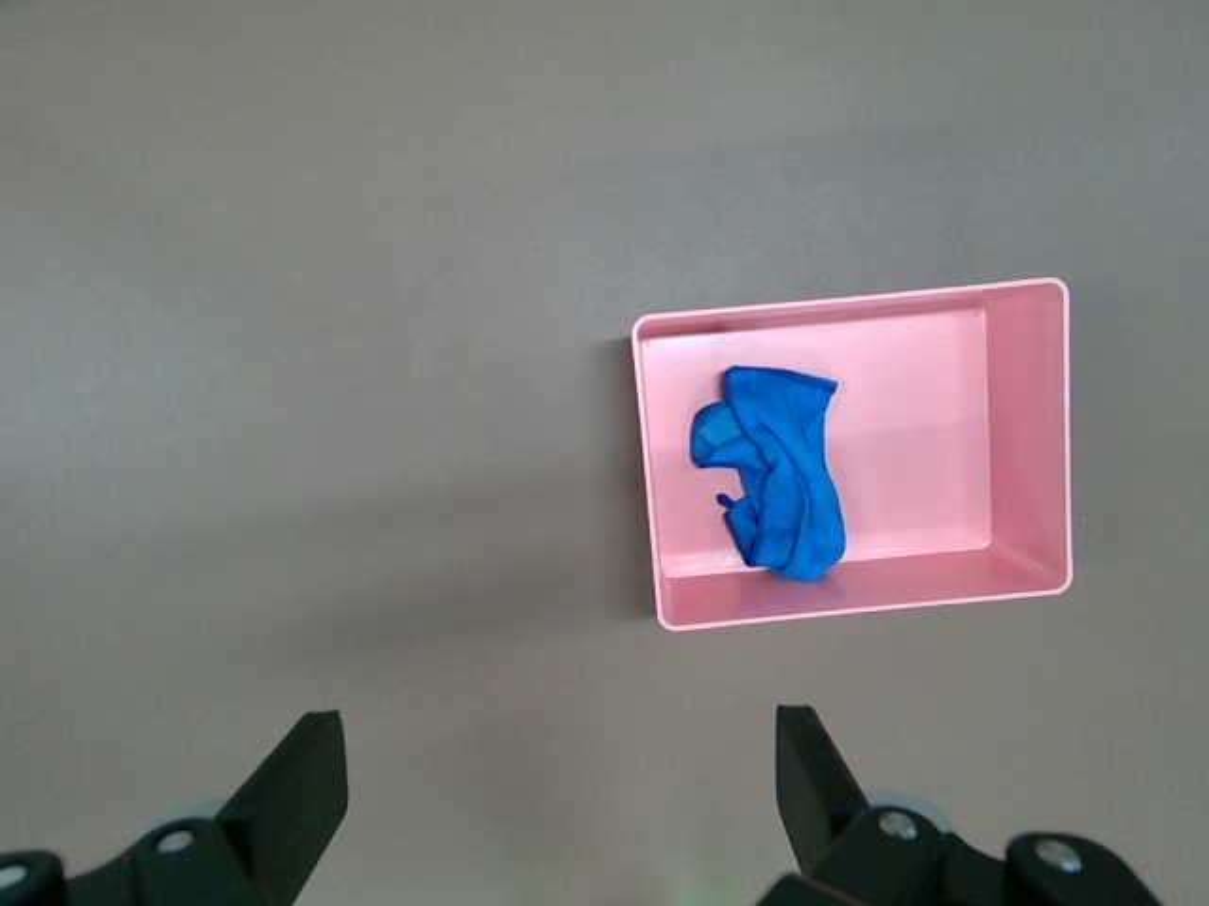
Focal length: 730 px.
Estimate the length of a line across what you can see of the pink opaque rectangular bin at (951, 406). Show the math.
Real span ≈ 32.9 cm
Opposite edges: (646, 474), (1068, 435)
Span in pixels = √((1068 − 646)² + (474 − 435)²) = 424 px
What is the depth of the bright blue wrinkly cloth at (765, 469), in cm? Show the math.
Real span ≈ 17.0 cm
Opposite edges: (760, 369), (772, 570)
Span in pixels = √((772 − 760)² + (570 − 369)²) = 201 px
Depth = focal length × real span / span in pixels = 730 × 17.0 / 201 = 61.7 cm
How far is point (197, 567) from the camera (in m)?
0.66
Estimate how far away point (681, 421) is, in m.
0.64
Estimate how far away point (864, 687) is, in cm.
66.9
